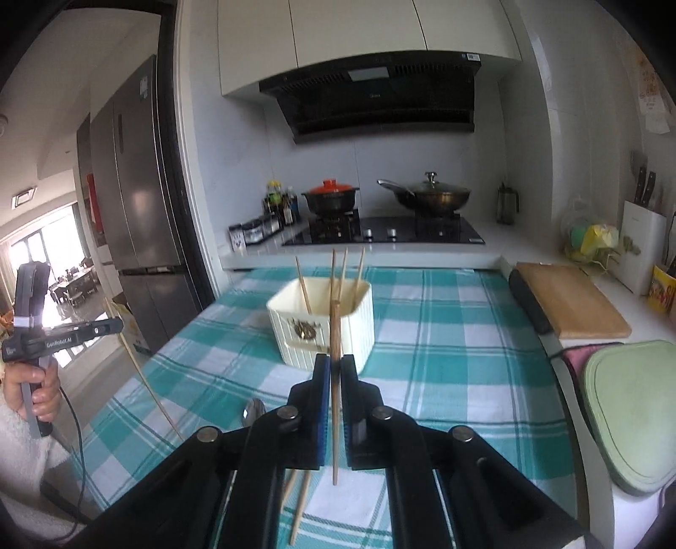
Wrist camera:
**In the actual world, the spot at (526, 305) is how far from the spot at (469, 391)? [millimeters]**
They're about 279 mm apart.

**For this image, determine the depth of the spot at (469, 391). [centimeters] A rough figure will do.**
Depth: 35 cm.

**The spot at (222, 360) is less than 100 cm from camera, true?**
yes

